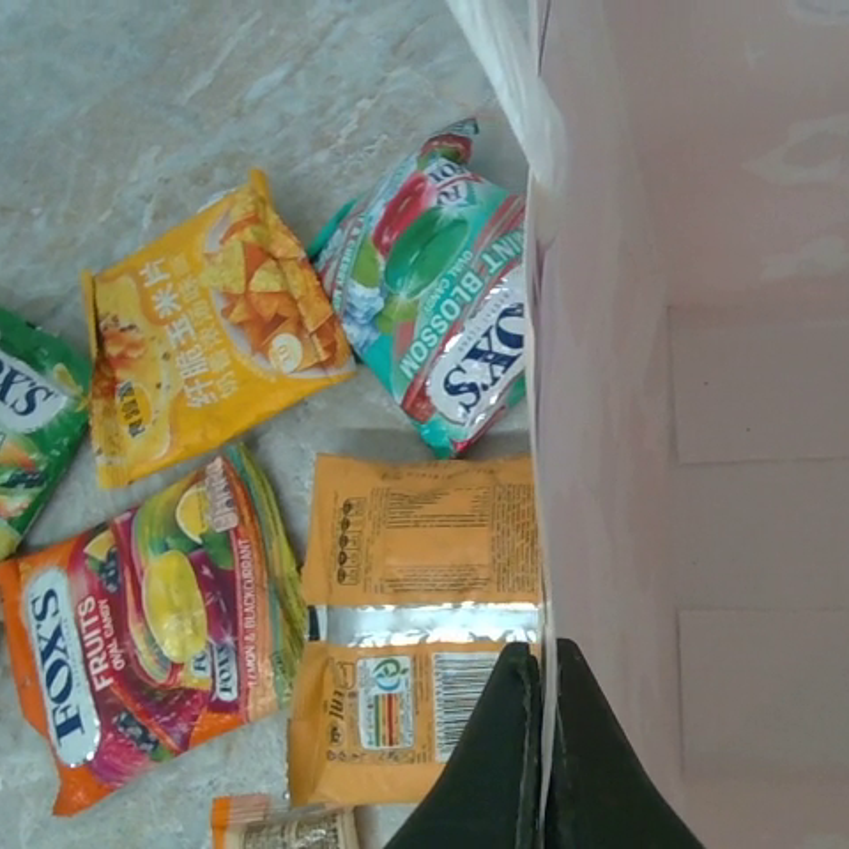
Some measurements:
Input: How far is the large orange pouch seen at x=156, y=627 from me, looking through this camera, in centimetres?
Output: ~32.8 cm
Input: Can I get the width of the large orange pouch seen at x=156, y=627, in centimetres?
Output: ~16.1 cm
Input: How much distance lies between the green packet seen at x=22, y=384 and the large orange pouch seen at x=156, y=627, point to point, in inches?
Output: ~6.7 in
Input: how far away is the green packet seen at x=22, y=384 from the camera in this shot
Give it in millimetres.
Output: ~385 mm
